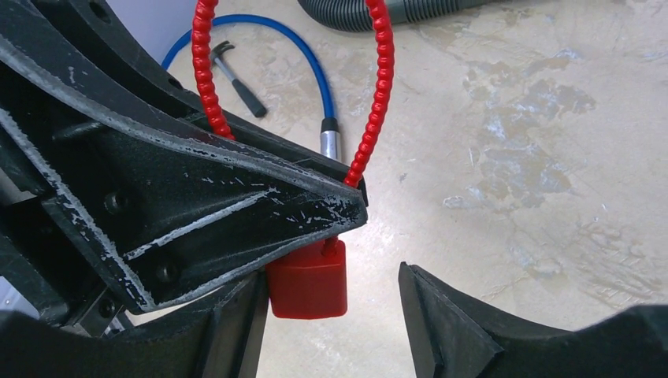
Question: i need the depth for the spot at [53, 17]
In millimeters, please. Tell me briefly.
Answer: The z-distance from the camera to the spot at [53, 17] is 97 mm.

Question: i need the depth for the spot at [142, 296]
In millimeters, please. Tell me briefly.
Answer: The z-distance from the camera to the spot at [142, 296] is 110 mm.

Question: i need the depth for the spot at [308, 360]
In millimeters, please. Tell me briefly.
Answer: The z-distance from the camera to the spot at [308, 360] is 373 mm.

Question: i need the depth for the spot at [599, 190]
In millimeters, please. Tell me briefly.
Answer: The z-distance from the camera to the spot at [599, 190] is 305 mm.

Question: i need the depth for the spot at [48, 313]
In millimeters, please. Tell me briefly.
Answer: The z-distance from the camera to the spot at [48, 313] is 100 mm.

